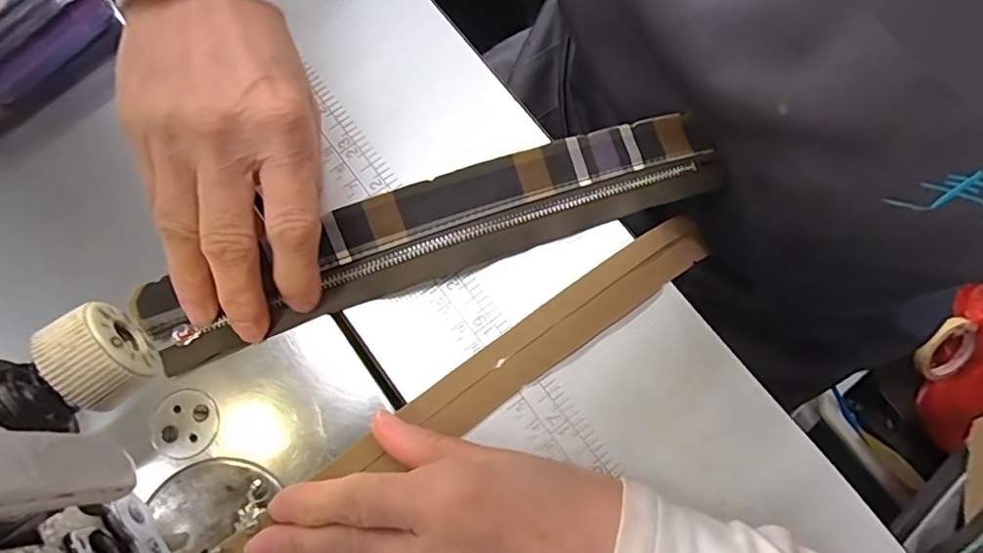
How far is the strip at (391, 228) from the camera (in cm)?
24.1
